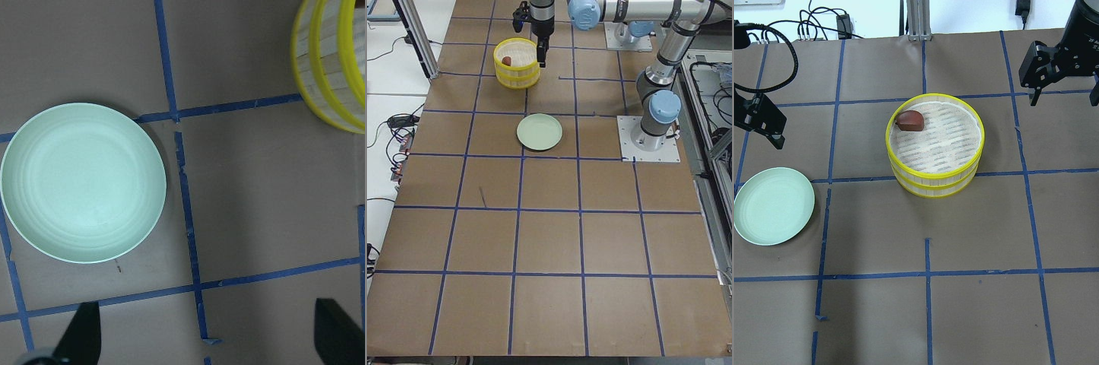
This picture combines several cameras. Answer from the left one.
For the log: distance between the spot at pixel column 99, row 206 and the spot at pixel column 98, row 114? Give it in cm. approx 11.9 cm
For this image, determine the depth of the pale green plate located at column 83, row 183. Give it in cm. Estimated at 45.4 cm.
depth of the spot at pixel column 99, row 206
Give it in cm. I'd say 46.1 cm.
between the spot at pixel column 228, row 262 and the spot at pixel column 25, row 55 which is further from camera It's the spot at pixel column 228, row 262.
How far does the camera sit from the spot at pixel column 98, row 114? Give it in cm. It's roughly 42.8 cm from the lens.
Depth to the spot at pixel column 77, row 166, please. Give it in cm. Its depth is about 44.9 cm.
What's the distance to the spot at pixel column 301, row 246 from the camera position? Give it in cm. Somewhere near 50.0 cm.
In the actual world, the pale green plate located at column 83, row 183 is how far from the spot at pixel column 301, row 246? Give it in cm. Close to 31.3 cm.
